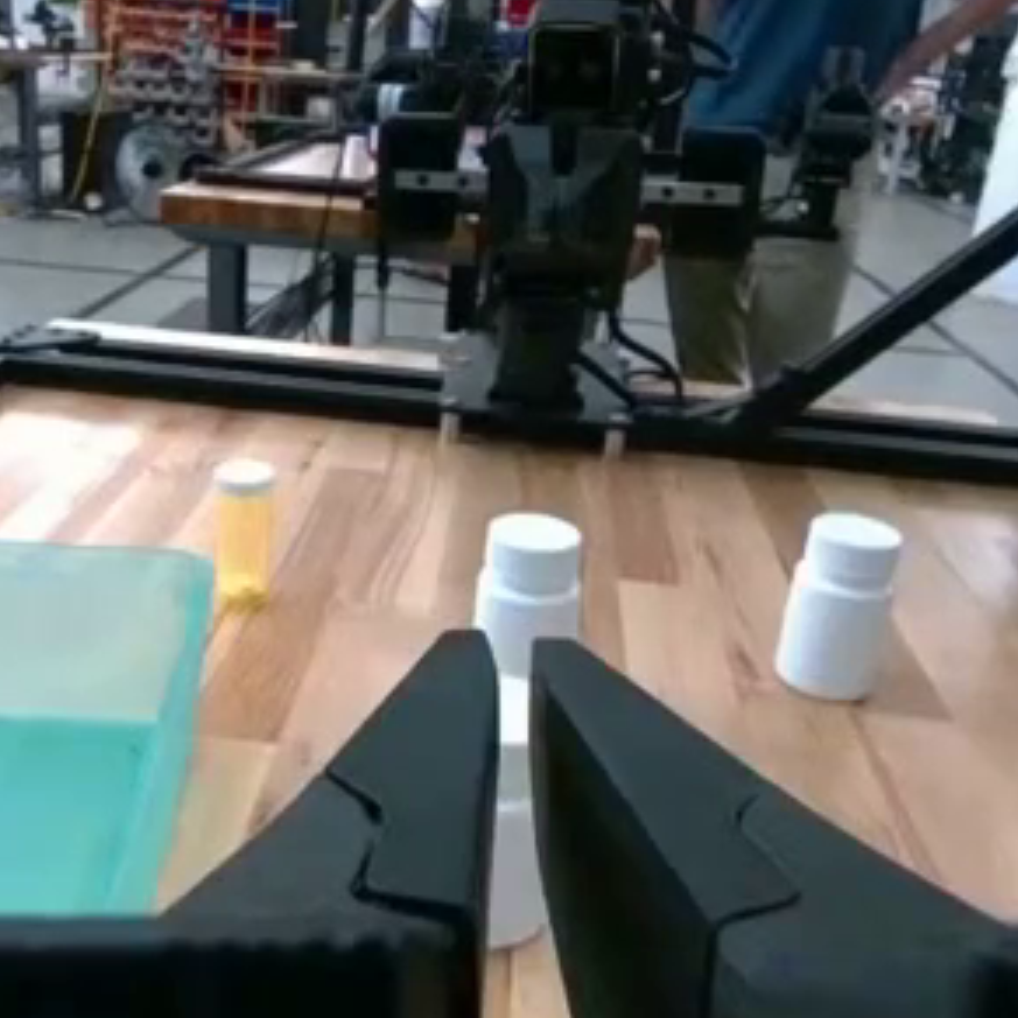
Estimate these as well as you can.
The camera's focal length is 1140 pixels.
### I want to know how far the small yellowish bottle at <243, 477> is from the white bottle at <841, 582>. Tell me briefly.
26.6 centimeters or so.

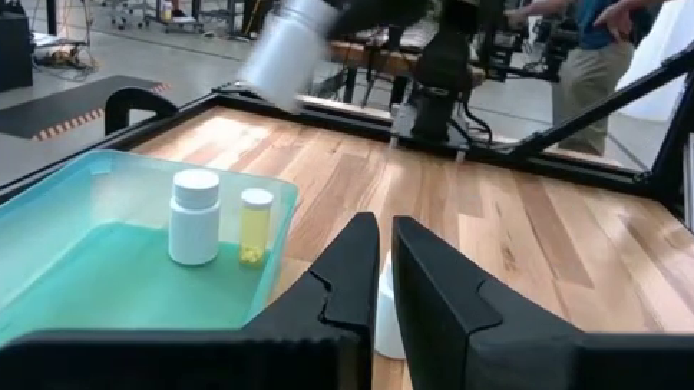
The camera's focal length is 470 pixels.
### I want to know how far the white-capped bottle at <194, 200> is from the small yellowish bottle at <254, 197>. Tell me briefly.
4.7 centimeters or so.

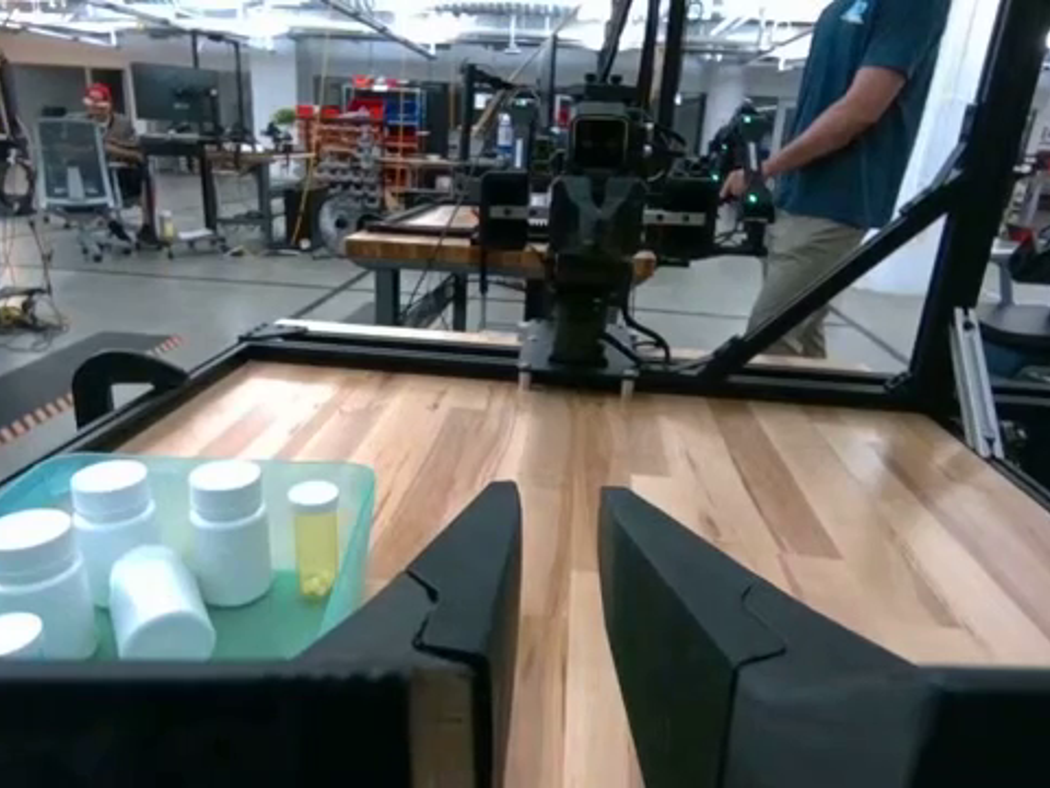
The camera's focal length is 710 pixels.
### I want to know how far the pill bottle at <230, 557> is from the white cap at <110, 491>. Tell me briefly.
6.8 centimeters or so.

